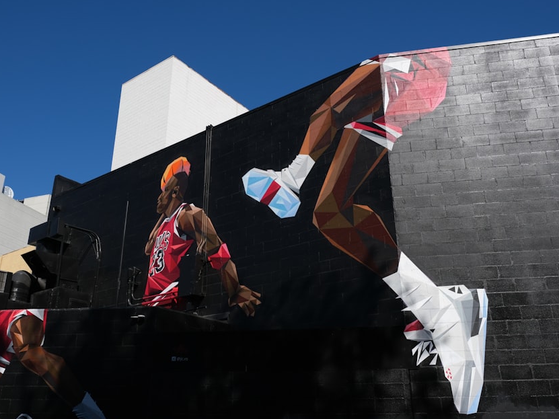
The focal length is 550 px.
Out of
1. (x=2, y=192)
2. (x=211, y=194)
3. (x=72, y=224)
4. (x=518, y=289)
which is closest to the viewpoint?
(x=518, y=289)

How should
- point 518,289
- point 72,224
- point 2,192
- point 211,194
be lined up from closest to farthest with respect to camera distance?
point 518,289 → point 211,194 → point 72,224 → point 2,192

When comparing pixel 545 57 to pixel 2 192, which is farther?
pixel 2 192

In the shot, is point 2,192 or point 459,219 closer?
point 459,219

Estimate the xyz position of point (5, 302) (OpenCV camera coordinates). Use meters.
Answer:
(-9.19, 3.13, 18.17)

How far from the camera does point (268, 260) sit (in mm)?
14926

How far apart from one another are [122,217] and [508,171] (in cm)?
1282

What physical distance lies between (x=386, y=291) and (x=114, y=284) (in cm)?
1010

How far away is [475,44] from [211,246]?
9079mm

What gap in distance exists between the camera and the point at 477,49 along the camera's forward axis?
1404 cm

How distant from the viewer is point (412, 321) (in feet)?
39.0

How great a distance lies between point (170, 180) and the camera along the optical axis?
18.5 meters

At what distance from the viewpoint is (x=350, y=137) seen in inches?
569

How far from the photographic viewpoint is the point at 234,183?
1669cm

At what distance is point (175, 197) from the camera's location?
18.1m

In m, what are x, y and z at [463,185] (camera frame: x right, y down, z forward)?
(4.23, -0.56, 12.77)

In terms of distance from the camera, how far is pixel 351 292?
13086mm

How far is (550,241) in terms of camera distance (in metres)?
11.9

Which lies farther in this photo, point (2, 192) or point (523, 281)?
point (2, 192)

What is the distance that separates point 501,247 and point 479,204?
110cm

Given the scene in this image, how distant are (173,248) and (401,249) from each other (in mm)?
7629

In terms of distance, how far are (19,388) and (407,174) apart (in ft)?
34.8

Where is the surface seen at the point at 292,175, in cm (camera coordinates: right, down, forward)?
(37, -96, 1539)
